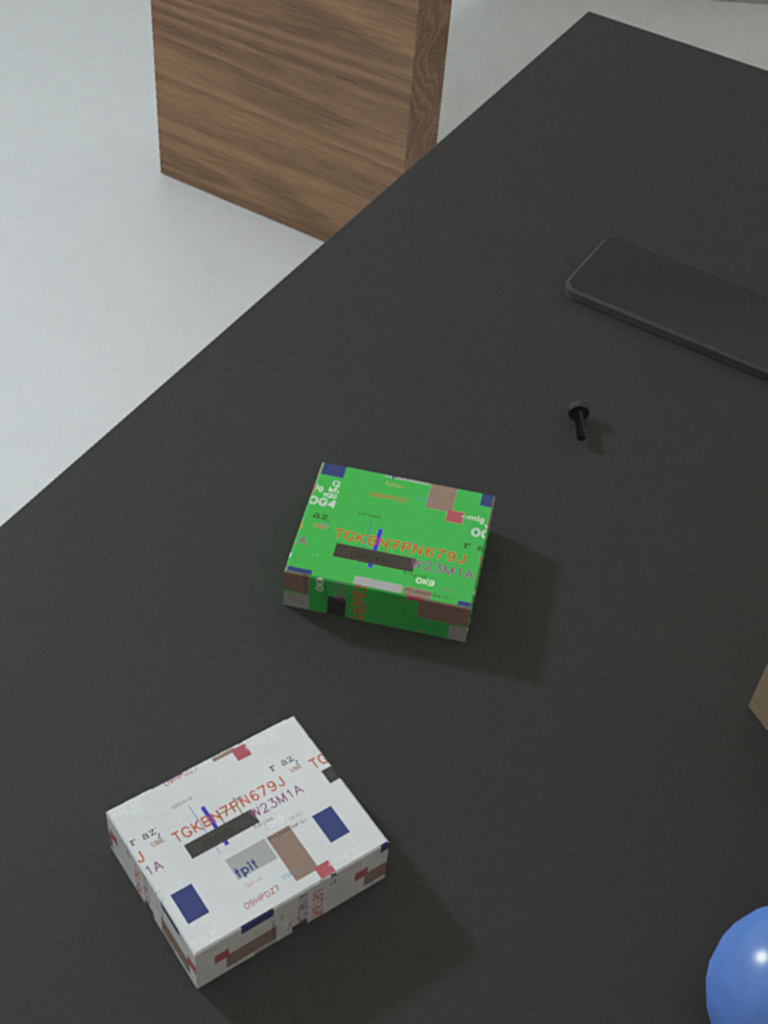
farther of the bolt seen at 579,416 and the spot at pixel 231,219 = spot at pixel 231,219
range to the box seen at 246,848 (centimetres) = 53.4
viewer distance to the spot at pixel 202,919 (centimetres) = 51.3
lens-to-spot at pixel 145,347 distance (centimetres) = 202.7
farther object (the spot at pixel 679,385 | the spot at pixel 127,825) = spot at pixel 679,385
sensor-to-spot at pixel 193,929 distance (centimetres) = 51.0
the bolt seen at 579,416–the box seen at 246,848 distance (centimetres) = 32.8
